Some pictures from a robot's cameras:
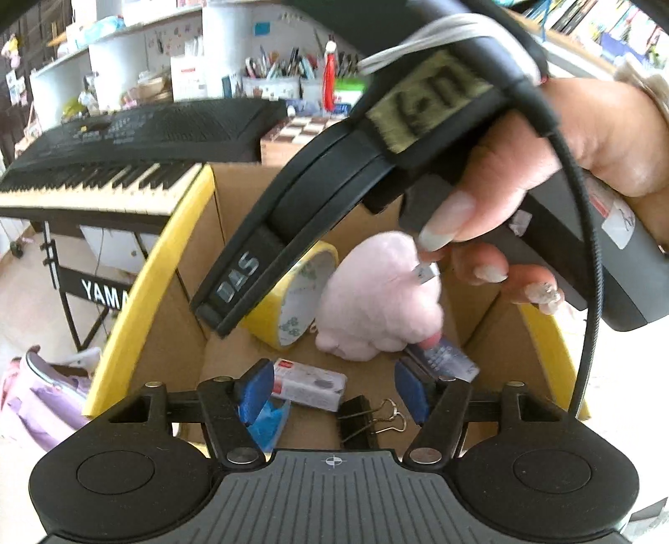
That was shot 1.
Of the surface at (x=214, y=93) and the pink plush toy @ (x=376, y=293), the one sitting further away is the surface at (x=214, y=93).
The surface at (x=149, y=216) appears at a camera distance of 0.382 meters.
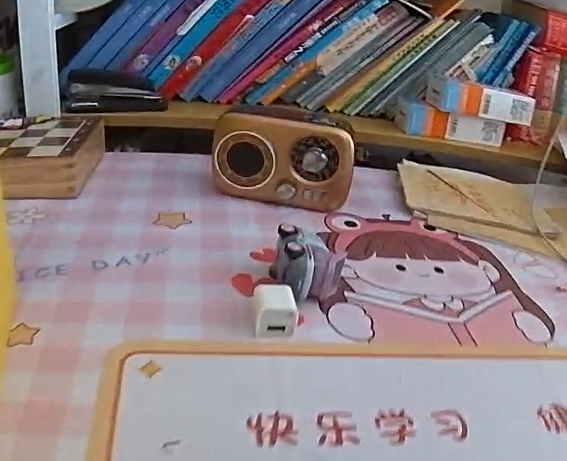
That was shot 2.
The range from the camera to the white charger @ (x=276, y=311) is 0.375 meters.
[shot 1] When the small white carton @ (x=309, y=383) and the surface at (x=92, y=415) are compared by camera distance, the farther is the small white carton @ (x=309, y=383).
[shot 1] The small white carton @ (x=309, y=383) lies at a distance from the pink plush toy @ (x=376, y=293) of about 0.081 meters.
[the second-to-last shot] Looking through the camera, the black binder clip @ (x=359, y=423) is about 0.213 meters away.
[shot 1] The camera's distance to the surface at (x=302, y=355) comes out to 0.261 meters.
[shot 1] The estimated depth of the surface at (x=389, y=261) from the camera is 0.191 meters.
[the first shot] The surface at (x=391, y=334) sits 0.205 meters from the camera.
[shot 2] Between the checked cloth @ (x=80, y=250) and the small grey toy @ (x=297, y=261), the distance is 0.189 meters.
